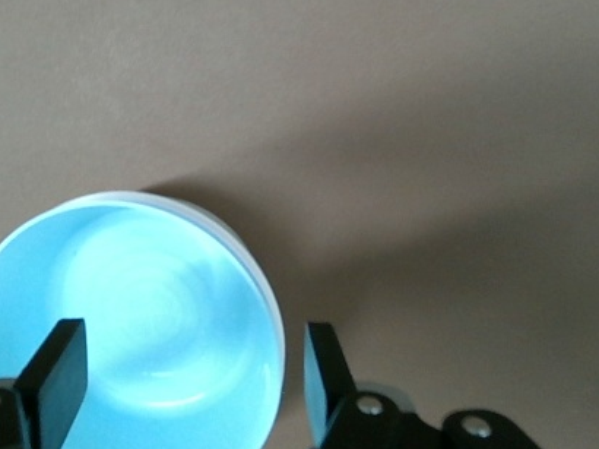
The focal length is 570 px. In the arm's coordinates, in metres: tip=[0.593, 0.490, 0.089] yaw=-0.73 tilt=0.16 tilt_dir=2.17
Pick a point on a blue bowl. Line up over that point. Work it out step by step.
Blue bowl: pixel (171, 296)
Spot straight below the gripper: (231, 277)
Gap right in the image ≈ -0.025 m
Gap up in the image ≈ -0.009 m
Image right, in the arm's axes = (cos(yaw), sin(yaw)) = (cos(-0.73), sin(-0.73)) = (0.745, -0.667)
Image up, in the arm's axes = (-sin(yaw), cos(yaw)) = (0.667, 0.745)
Move = gap right × image right + gap up × image up = -0.025 × (0.745, -0.667) + (-0.009) × (0.667, 0.745) = (-0.025, 0.010) m
Goal = tip + move = (0.593, 0.490) + (-0.025, 0.010) = (0.568, 0.500) m
Length of the move = √((-0.025)² + 0.010²) = 0.027 m
Already lined up (within 0.02 m)? 0.027 ≥ 0.02, so no
